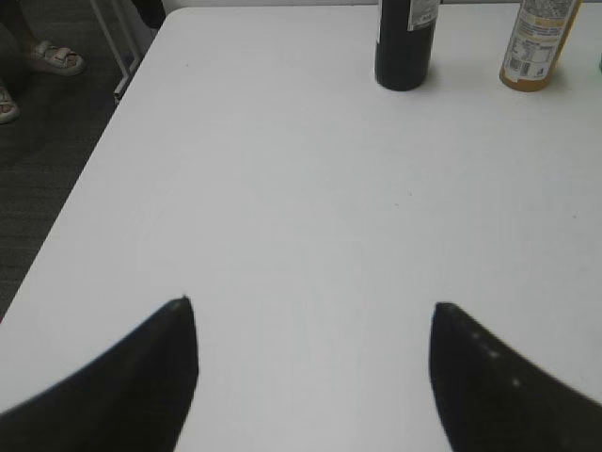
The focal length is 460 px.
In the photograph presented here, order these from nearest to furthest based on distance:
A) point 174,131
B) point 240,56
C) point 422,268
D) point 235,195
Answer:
point 422,268
point 235,195
point 174,131
point 240,56

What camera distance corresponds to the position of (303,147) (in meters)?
0.480

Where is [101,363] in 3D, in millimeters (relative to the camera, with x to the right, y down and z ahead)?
(-37, 28, 87)

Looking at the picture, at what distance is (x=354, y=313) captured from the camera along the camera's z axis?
358mm

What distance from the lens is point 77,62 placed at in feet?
6.175

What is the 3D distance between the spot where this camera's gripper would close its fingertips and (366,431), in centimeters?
21.9

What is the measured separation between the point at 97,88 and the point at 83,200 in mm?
1550

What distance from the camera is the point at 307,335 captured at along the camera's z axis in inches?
13.76

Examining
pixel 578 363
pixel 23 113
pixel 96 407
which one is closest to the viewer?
pixel 96 407

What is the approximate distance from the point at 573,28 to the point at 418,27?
0.815 feet

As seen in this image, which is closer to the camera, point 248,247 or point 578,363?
point 578,363

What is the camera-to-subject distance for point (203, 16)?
0.669 meters

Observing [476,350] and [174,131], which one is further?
[174,131]

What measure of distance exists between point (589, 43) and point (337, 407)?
1.691 feet

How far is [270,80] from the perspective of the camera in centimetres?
55.8

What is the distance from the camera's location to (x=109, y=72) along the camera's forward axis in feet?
6.164

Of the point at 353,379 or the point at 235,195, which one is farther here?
the point at 235,195

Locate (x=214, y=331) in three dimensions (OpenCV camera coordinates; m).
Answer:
(-0.066, 0.093, 0.357)

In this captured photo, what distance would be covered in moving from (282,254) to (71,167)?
4.553ft

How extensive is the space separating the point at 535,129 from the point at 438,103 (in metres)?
0.100

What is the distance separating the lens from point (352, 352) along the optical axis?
338 millimetres

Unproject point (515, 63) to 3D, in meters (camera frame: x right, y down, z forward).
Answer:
(0.225, -0.154, 0.488)

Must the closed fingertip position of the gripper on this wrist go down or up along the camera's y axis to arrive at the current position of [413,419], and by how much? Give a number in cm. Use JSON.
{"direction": "down", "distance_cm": 10.2}

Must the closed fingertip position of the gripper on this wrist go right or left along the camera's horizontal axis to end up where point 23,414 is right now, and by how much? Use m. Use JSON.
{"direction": "left", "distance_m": 0.045}

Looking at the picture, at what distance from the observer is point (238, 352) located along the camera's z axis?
0.345 metres

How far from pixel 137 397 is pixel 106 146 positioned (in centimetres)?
46.8

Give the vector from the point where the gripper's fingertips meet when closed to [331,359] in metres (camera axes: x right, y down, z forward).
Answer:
(0.019, 0.072, 0.217)
